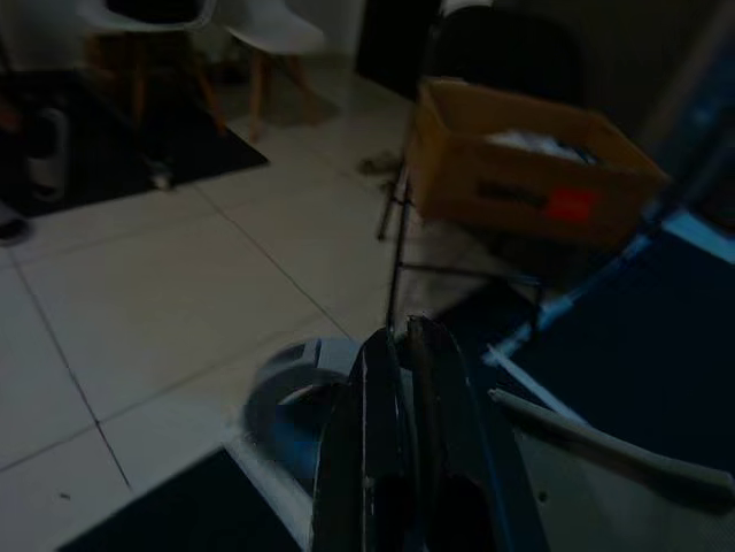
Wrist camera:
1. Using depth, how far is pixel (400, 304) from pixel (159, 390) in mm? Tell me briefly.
They're about 612mm apart.
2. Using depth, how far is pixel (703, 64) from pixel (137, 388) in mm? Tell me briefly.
They're about 1359mm apart.
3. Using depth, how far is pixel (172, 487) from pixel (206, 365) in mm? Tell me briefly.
They're about 264mm apart.
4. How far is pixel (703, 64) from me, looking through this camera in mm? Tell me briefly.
Roughly 989mm from the viewpoint.
